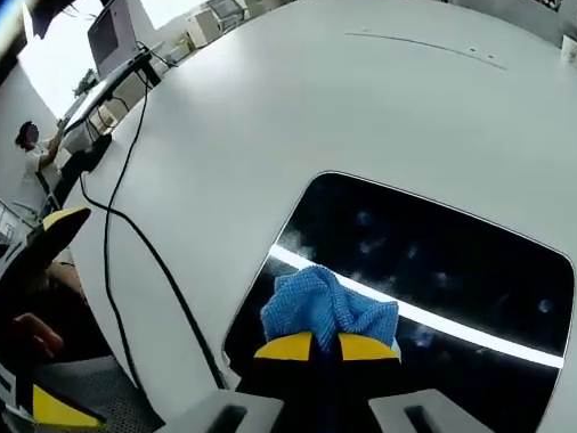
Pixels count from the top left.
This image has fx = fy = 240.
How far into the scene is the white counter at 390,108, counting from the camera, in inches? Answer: 8.1 inches from the camera.
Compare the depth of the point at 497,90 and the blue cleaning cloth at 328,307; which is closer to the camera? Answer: the blue cleaning cloth at 328,307
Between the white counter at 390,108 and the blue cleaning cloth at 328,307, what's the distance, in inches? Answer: Somewhere around 7.7 inches.
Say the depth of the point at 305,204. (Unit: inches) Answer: Approximately 6.7 inches.
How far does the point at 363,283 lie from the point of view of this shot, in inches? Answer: Roughly 5.1 inches.
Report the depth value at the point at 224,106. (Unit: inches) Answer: Looks like 11.5 inches.
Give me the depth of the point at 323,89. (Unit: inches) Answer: The point at 323,89 sits about 9.8 inches away.
